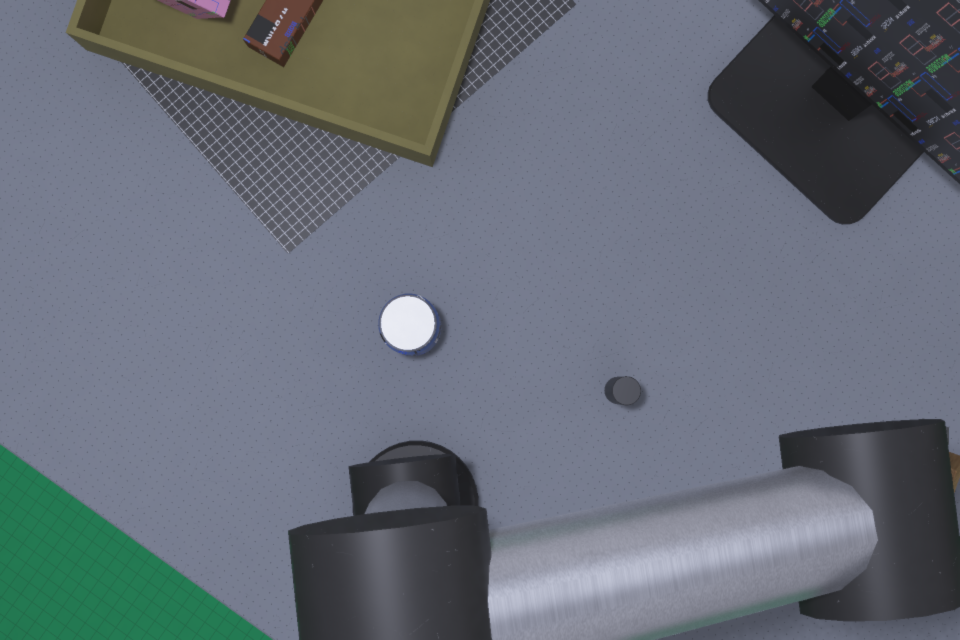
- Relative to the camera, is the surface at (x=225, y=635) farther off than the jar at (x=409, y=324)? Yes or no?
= Yes.
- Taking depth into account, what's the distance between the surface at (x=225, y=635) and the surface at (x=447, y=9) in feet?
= 4
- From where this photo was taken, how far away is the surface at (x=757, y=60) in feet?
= 5
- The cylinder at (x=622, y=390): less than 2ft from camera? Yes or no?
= No.
